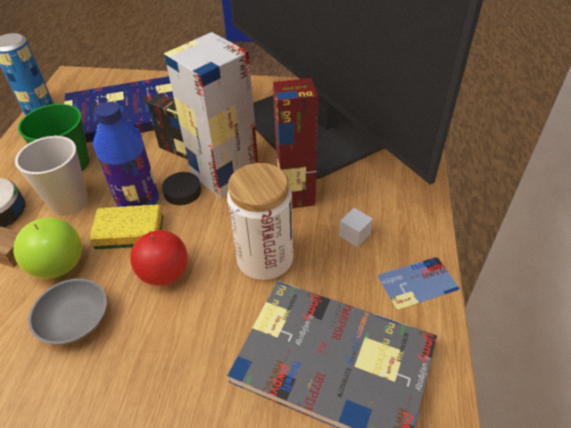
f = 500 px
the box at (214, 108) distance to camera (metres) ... 0.622
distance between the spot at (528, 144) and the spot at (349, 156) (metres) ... 1.525
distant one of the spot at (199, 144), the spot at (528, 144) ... spot at (528, 144)
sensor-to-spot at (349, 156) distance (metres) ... 0.770
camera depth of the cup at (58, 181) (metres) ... 0.659
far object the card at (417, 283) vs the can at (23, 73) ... can
